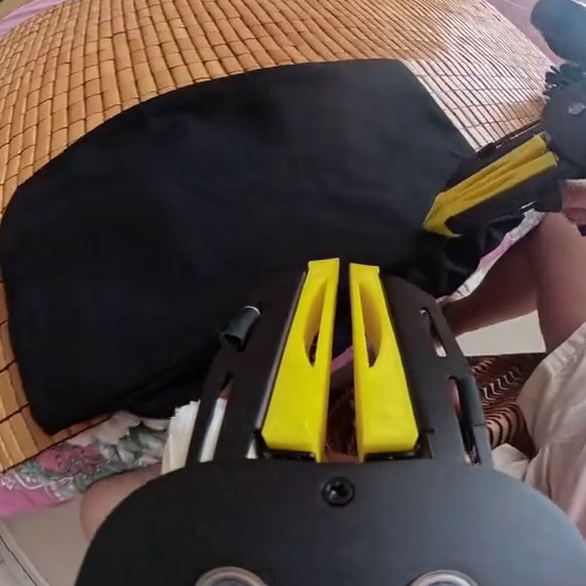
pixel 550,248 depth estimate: 0.32 meters
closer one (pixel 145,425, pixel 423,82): pixel 145,425
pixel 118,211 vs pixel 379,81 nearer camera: pixel 118,211
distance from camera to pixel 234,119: 0.27 meters
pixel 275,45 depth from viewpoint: 0.33 meters
